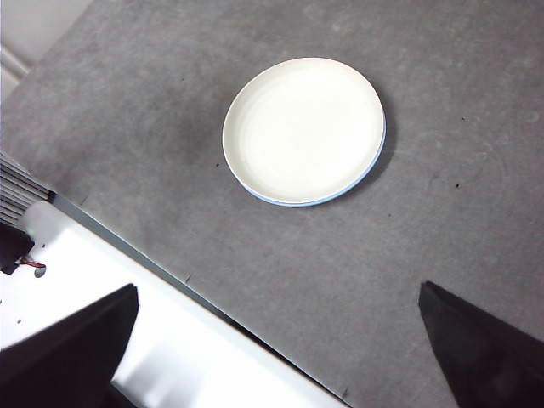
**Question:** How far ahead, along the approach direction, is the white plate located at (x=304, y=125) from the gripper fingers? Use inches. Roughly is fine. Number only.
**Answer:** 16

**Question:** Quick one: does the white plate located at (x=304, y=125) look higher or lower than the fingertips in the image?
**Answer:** higher

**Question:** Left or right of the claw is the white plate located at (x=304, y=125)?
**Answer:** right

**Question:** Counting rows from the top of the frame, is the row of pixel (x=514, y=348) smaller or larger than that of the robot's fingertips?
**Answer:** larger

